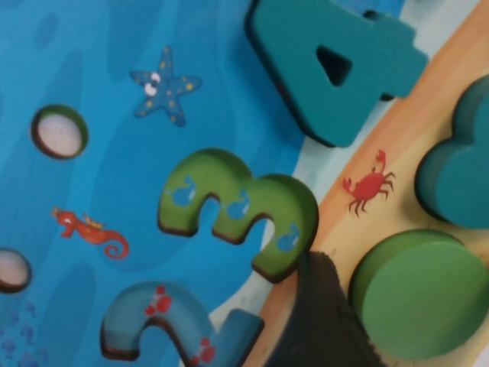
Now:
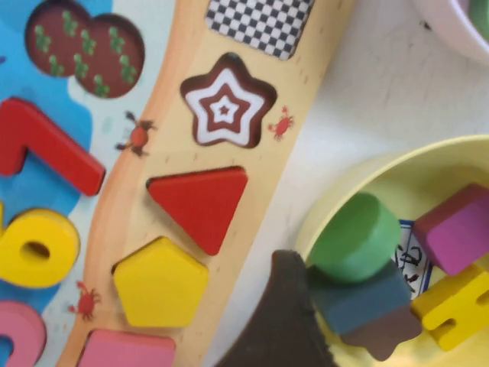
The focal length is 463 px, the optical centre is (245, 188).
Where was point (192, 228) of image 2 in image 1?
out of view
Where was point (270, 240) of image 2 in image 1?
out of view
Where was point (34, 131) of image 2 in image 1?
out of view
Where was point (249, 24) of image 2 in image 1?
out of view
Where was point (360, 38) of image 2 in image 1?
out of view
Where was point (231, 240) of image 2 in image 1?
out of view
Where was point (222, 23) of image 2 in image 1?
out of view
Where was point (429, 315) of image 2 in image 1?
out of view
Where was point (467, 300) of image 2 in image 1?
out of view
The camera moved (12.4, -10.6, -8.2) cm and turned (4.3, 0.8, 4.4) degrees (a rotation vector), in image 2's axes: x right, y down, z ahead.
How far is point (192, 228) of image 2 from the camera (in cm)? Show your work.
Match in image 1: out of view, so can't triangulate
Depth ≈ 17.9 cm
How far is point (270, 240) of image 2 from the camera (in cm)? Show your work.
Match in image 1: out of view, so can't triangulate
Depth ≈ 18.6 cm
